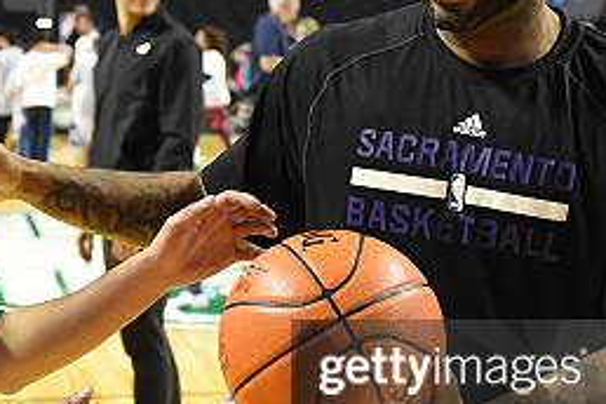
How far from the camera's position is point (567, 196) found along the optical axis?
2119mm

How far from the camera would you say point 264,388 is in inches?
81.8

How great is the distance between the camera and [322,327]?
2.04 metres

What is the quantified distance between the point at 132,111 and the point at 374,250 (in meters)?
3.34

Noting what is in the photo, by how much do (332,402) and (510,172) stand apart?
44cm

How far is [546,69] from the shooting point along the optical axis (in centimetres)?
219

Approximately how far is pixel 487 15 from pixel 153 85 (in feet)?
10.7

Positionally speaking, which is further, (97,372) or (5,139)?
(5,139)

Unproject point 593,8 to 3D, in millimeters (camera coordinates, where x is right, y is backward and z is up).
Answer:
(5535, -27970, 3715)

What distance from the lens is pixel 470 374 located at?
83.5 inches

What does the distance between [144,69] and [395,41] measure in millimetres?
3091

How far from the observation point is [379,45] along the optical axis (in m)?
2.31

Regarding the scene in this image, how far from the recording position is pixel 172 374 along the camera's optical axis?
5243 mm

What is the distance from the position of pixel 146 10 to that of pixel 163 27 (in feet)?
0.29

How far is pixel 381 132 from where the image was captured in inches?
87.8

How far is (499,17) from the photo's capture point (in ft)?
7.09

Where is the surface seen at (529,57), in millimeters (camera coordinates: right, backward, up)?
(344, -2214, 220)

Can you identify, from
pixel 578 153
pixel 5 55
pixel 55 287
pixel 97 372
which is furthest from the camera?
pixel 5 55

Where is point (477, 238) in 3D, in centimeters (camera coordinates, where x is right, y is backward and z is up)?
(26, -215, -5)

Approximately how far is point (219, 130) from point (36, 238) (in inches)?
241

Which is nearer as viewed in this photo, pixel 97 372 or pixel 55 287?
pixel 97 372

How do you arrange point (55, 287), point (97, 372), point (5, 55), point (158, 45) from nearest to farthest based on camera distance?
point (158, 45) → point (97, 372) → point (55, 287) → point (5, 55)

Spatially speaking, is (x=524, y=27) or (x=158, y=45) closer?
(x=524, y=27)
